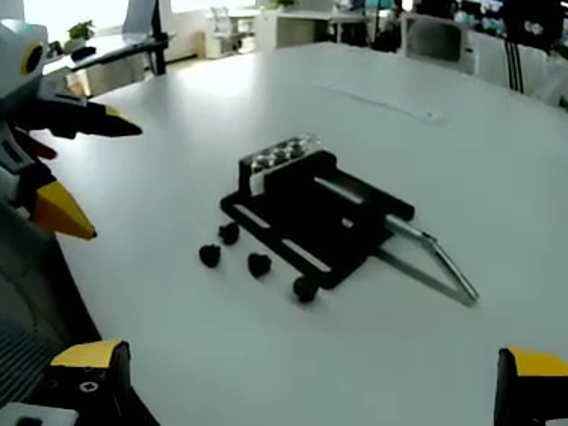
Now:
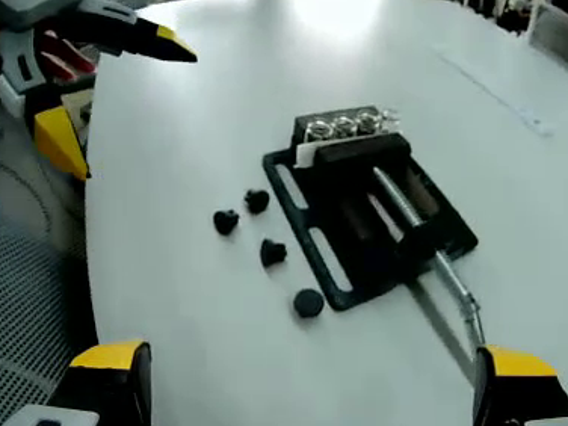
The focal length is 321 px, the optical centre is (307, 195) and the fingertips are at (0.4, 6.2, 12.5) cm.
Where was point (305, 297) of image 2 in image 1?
[300, 285]
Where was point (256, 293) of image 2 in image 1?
[255, 298]
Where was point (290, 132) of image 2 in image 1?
[236, 175]
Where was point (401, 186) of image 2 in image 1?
[340, 184]
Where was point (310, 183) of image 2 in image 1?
[267, 207]
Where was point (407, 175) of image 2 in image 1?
[342, 178]
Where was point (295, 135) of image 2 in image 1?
[241, 175]
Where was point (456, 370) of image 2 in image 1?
[443, 298]
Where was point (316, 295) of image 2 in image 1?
[307, 281]
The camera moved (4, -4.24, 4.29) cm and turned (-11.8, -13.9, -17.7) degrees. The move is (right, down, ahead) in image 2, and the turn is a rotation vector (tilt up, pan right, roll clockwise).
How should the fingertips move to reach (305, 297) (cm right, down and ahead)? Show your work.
In image 1: (300, 285)
Lens distortion: small
With the camera's turn undone = (300, 285) rotated by (11.8, 13.9, 17.7) degrees = (360, 224)
Shift in y = 224 − 297 = -73 px
Pixels from centre = 224 − 195 = 29 px
Depth = (focal length × move down − pixels from centre × move ahead) ÷ shift = (321 × (-4.24) − 29 × 4.29) ÷ (-73) = (-1361.04 − 124.41) ÷ (-73) = -1485.45 ÷ (-73) = 20.3 cm
Right of the camera ≈ -0.1 cm
Down from the camera ≈ 6.6 cm
Offset = (right, down, depth) − fingertips = (-0.1, 6.6, 20.3) − (0.4, 6.2, 12.5) = (-0.5, 0.4, 7.8) cm
Between the fingers? no
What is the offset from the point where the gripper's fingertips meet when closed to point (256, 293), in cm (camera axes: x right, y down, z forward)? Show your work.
In image 1: (255, 298)
Lens distortion: small
With the camera's turn undone = (255, 298) rotated by (11.8, 13.9, 17.7) degrees = (316, 221)
Shift in y = 221 − 293 = -72 px
Pixels from centre = 221 − 195 = 26 px
Depth = (focal length × move down − pixels from centre × move ahead) ÷ shift = (321 × (-4.24) − 26 × 4.29) ÷ (-72) = (-1361.04 − 111.54) ÷ (-72) = -1472.58 ÷ (-72) = 20.5 cm
Right of the camera ≈ -3.4 cm
Down from the camera ≈ 6.5 cm
Offset = (right, down, depth) − fingertips = (-3.4, 6.5, 20.5) − (0.4, 6.2, 12.5) = (-3.8, 0.3, 8.0) cm
Between the fingers? no
